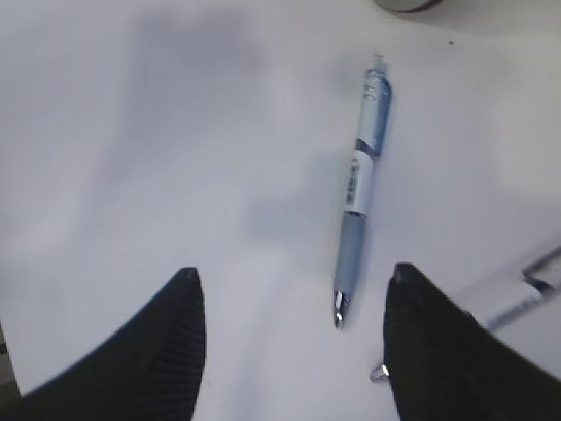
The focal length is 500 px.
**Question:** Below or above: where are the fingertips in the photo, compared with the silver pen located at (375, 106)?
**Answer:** below

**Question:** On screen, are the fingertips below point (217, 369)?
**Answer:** no

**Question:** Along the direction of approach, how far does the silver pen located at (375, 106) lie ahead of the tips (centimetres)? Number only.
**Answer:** 17.1

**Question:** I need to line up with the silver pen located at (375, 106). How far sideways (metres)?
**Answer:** 0.050 to the right

